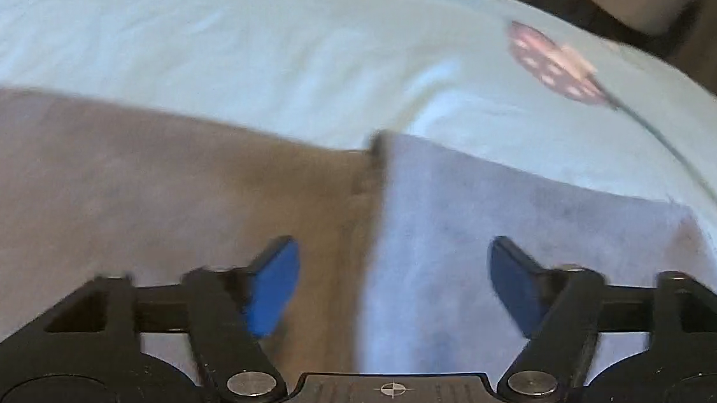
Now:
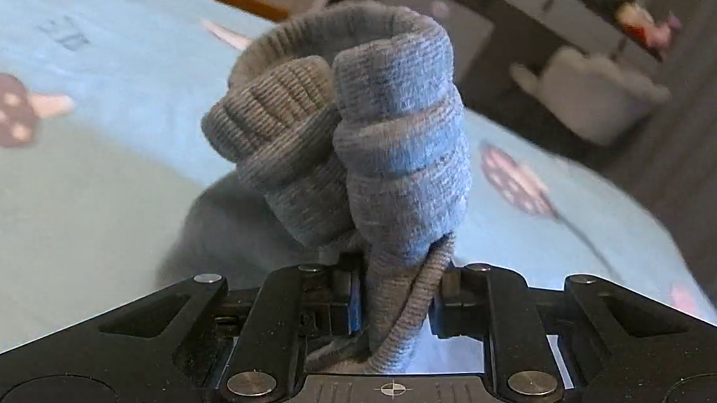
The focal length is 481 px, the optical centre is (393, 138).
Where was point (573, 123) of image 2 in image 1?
[621, 14]
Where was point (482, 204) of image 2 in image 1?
[519, 94]
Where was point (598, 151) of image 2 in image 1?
[654, 40]
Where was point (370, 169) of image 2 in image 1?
moved
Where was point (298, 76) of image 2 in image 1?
moved
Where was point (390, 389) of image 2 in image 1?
on the gripper
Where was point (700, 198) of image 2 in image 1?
out of view
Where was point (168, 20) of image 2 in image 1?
out of view
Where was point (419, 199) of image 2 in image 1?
moved
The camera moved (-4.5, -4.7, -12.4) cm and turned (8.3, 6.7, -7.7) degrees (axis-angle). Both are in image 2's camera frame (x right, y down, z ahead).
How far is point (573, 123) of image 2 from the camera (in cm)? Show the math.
Match in image 1: (621, 14)
Lens distortion: too large to triangulate
Depth ≈ 156.1 cm
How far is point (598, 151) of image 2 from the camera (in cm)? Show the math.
Match in image 1: (654, 40)
Lens distortion: too large to triangulate
Depth ≈ 181.5 cm
